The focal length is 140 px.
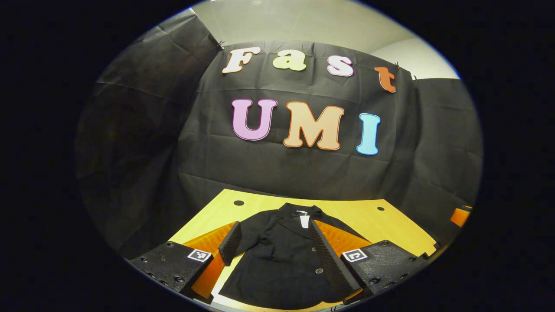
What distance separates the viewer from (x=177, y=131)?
0.742m

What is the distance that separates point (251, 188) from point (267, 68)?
90.5 cm

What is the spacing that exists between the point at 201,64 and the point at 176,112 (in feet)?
1.541

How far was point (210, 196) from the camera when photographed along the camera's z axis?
0.857 meters

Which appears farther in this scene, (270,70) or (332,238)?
(270,70)

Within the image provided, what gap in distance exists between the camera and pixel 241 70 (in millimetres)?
759

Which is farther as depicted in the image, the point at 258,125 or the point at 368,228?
the point at 258,125

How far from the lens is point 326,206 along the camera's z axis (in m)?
0.647

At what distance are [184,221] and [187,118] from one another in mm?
898

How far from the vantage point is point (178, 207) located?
75.6cm

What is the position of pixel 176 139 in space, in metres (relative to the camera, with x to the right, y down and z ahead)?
(-0.698, -0.142, 0.746)

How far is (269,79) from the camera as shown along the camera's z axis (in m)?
0.741

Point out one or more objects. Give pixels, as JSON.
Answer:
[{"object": "square markers", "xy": [199, 255]}]

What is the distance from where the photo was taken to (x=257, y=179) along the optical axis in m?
0.826

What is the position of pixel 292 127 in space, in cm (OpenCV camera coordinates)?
(8.1, -19.3, 75.7)

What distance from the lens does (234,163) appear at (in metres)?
0.832

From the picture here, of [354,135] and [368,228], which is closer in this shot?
[368,228]

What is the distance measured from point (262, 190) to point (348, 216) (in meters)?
0.533
